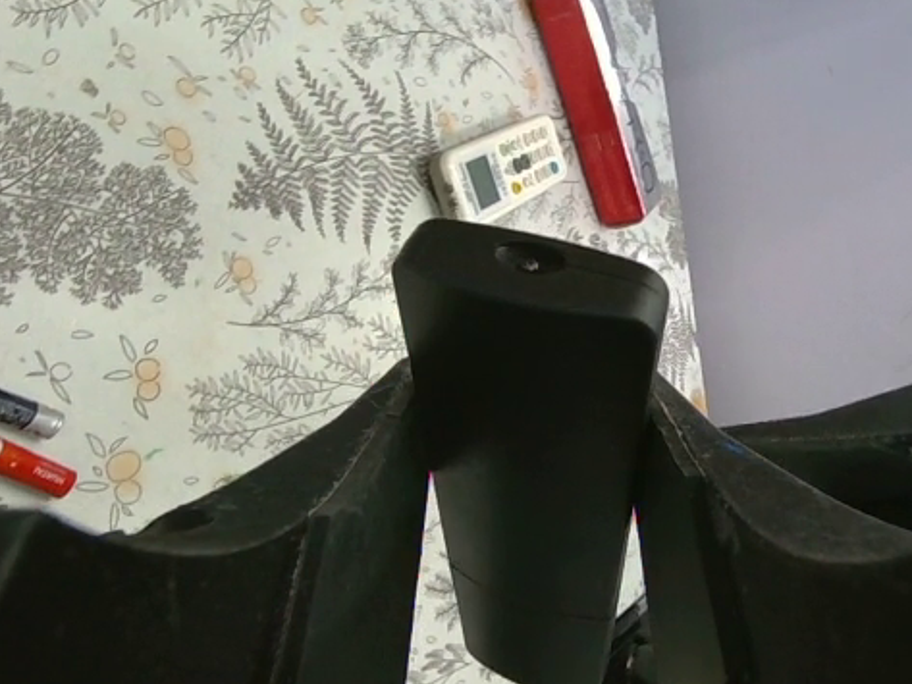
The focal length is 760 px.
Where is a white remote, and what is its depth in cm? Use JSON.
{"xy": [498, 170], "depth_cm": 46.5}
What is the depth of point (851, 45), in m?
0.72
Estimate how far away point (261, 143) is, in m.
0.35
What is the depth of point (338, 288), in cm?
37.6
